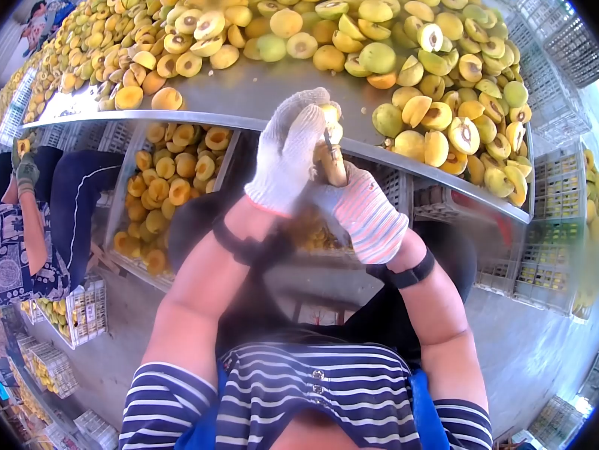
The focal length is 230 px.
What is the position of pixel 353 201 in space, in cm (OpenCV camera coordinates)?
(5.8, -2.5, 24.3)

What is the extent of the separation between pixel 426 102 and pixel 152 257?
75.0 centimetres

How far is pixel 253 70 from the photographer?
0.399m

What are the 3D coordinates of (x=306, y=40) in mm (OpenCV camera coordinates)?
(17, -364, 345)

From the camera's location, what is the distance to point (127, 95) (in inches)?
14.61

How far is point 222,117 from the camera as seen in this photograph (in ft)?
1.113

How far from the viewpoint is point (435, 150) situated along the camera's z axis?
302mm

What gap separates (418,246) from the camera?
0.252 m

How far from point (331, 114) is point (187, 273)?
0.835 feet

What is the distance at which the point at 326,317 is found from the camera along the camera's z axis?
755 mm

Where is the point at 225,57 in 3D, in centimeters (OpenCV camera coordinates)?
(-15.4, -35.5, 37.4)

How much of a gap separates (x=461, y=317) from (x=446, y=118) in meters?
0.310

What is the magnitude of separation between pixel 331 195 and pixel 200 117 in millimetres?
268

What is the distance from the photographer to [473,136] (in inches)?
11.69

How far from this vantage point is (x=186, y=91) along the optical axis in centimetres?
40.4

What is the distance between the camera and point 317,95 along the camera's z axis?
0.699 ft
